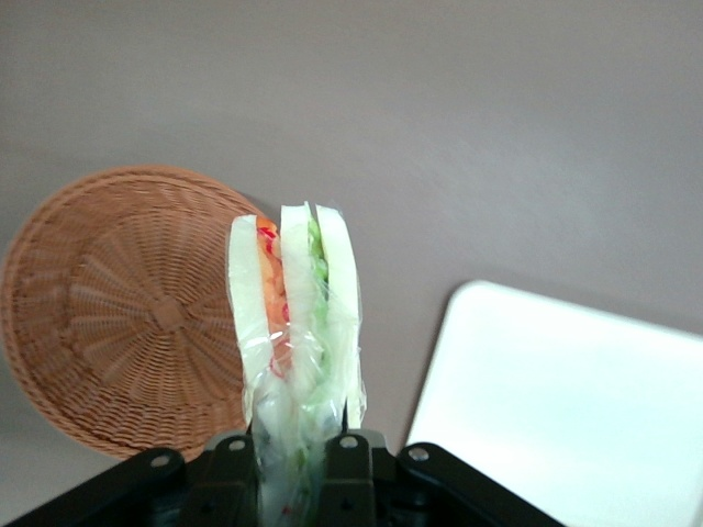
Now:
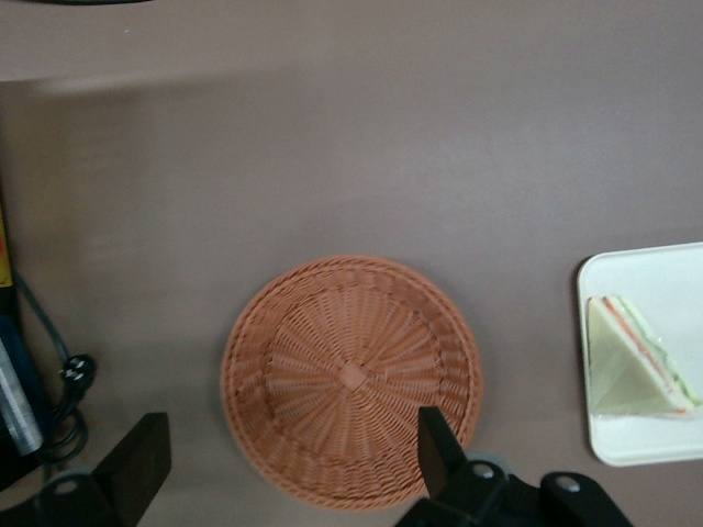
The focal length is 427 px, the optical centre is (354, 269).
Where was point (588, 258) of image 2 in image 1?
[469, 280]
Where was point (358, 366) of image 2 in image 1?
[179, 304]
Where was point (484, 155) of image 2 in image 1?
[406, 127]
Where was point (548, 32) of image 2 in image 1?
[528, 17]
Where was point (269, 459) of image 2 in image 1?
[34, 370]
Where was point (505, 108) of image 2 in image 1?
[449, 83]
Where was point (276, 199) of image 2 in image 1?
[154, 82]
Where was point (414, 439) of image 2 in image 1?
[216, 403]
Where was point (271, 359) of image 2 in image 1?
[86, 262]
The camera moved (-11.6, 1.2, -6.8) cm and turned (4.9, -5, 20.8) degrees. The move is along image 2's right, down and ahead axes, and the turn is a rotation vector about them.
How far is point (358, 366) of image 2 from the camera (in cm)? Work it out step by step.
Match in image 1: (179, 304)
Lens distortion: small
With the camera's turn undone = (179, 304) rotated by (-4.9, 5, -20.8) degrees = (248, 392)
Parallax in x = 248 - 358 = -110 px
Pixels from centre = 248 - 354 = -106 px
Depth = (focal length * move right - pixels from centre * move ahead) / parallax = (427 * (-11.6) - (-106) * (-6.8)) / (-110) = (-4953.2 - 720.8) / (-110) = -5674 / (-110) = 51.6 cm
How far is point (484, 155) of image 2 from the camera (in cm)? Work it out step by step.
Match in image 1: (406, 127)
Lens distortion: small
With the camera's turn undone = (406, 127) rotated by (-4.9, 5, -20.8) degrees = (395, 149)
Parallax in x = 395 - 484 = -89 px
Pixels from centre = 395 - 354 = 41 px
Depth = (focal length * move right - pixels from centre * move ahead) / parallax = (427 * (-11.6) - 41 * (-6.8)) / (-89) = (-4953.2 - (-278.8)) / (-89) = -4674.4 / (-89) = 52.5 cm
